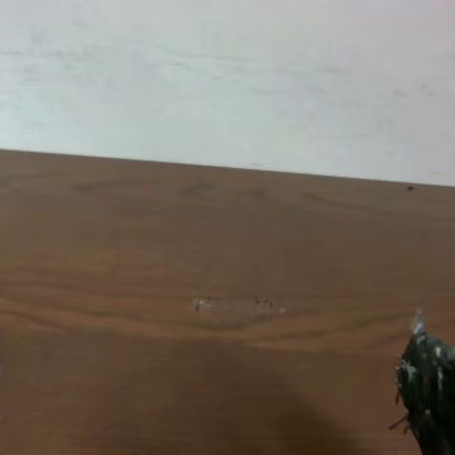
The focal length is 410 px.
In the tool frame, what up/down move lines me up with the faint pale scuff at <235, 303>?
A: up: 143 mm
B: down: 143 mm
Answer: B
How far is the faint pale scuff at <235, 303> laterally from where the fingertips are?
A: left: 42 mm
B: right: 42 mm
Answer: B
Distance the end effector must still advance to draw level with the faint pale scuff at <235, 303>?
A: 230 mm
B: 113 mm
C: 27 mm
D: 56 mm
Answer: A
